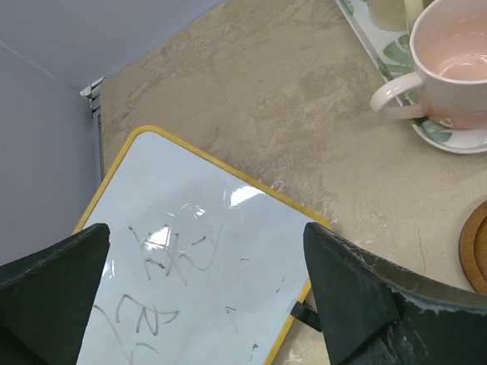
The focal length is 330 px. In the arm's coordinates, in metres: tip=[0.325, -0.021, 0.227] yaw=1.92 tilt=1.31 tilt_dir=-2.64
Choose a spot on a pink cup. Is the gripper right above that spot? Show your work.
Pink cup: pixel (448, 36)
Spot straight below the gripper: (318, 281)
Error right in the picture ~ 0.153 m
Error up in the picture ~ 0.188 m
Picture right, in the arm's axes = (cos(yaw), sin(yaw)) = (cos(1.92), sin(1.92)) = (-0.342, 0.940)
Picture up, in the arm's axes = (-sin(yaw), cos(yaw)) = (-0.940, -0.342)
Move = error right * picture right + error up * picture up = 0.153 * (-0.342, 0.940) + 0.188 * (-0.940, -0.342) = (-0.229, 0.080) m
Goal = tip + move = (0.325, -0.021) + (-0.229, 0.080) = (0.096, 0.059) m
Distance to move = sqrt((-0.229)**2 + 0.080**2) = 0.243 m
Lined up (within 0.02 m)? 0.243 >= 0.02, so no
